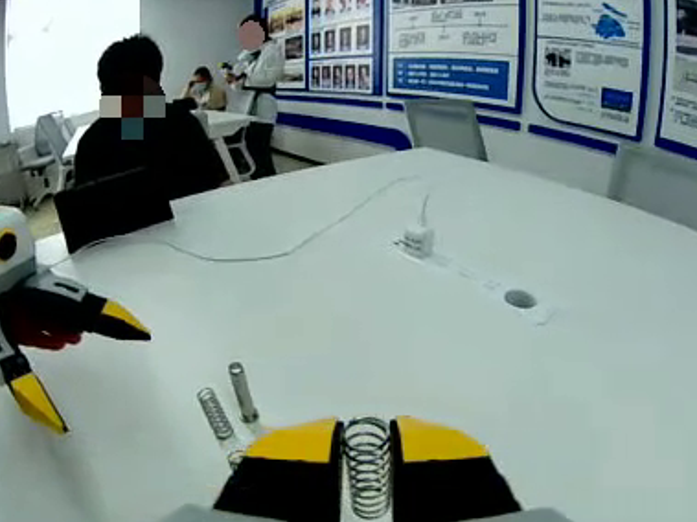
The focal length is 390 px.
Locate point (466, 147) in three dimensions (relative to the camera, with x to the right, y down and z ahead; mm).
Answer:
(534, -512, 1651)

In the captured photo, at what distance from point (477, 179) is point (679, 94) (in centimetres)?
141.4

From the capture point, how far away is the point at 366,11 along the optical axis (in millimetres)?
2703

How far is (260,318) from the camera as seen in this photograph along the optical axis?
42.3 cm

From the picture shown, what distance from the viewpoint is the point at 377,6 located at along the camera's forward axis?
8.482 ft

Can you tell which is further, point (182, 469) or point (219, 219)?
point (219, 219)

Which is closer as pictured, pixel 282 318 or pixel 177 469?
pixel 177 469

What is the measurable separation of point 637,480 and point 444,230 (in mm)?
489

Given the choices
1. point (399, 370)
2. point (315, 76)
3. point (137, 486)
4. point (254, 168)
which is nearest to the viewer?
point (137, 486)

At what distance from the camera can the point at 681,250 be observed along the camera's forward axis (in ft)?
1.764

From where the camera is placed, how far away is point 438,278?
0.492 metres

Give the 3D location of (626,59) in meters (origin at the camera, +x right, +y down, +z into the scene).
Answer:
(1.387, -0.994, 1.374)

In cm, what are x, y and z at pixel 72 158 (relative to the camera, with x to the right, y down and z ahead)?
(-153.8, -53.3, 169.5)

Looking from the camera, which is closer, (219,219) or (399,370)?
(399,370)

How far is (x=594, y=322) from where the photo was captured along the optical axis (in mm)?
388

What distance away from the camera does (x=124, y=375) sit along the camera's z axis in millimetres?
330

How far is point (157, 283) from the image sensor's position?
1.605ft

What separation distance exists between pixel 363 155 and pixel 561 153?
1.859 m

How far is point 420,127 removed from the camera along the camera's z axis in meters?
1.515

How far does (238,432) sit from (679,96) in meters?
2.111

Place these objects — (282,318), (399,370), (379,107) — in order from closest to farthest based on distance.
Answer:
(399,370), (282,318), (379,107)

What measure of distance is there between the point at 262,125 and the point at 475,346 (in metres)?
2.415

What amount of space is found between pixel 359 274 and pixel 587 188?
1.903 meters
